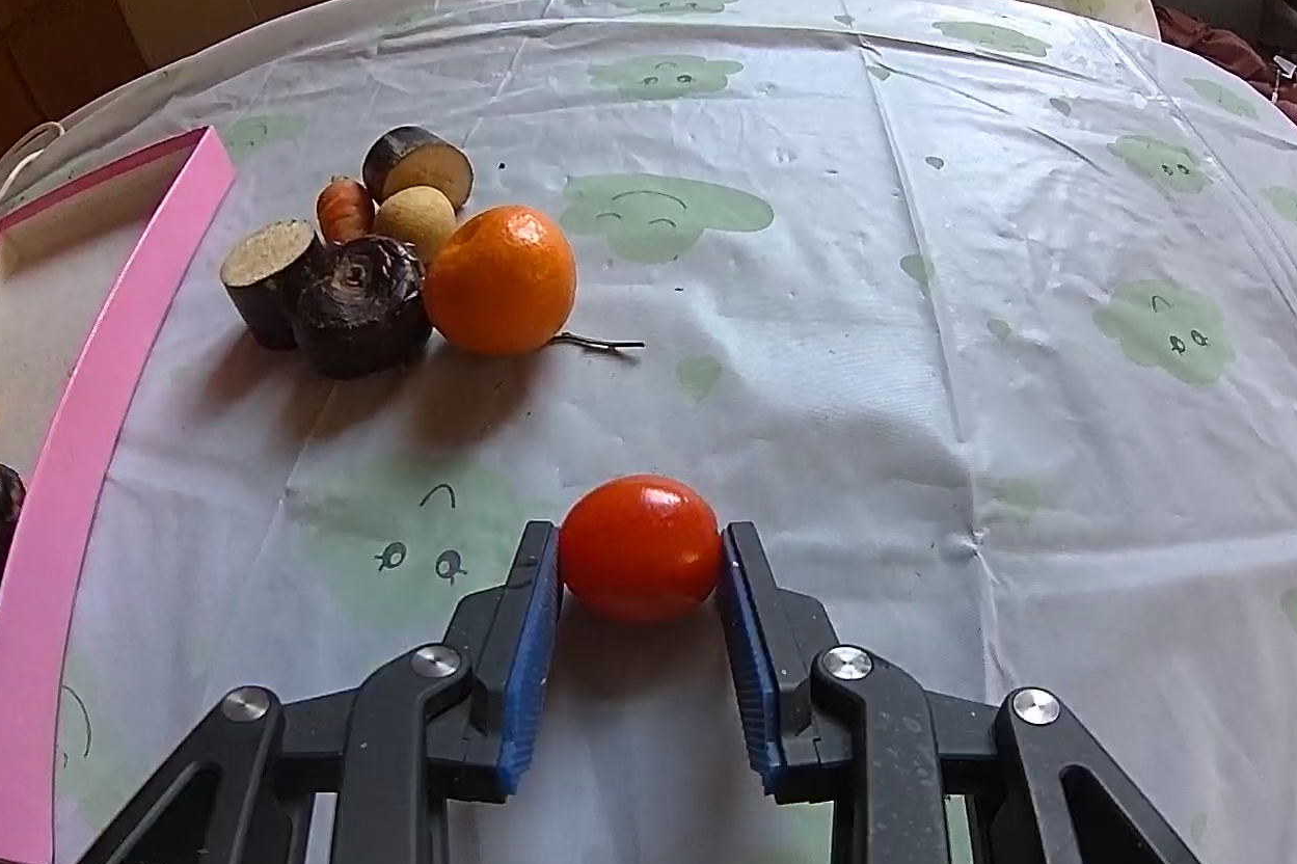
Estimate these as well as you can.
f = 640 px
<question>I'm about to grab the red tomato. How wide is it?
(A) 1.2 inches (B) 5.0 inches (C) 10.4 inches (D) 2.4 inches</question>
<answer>(A) 1.2 inches</answer>
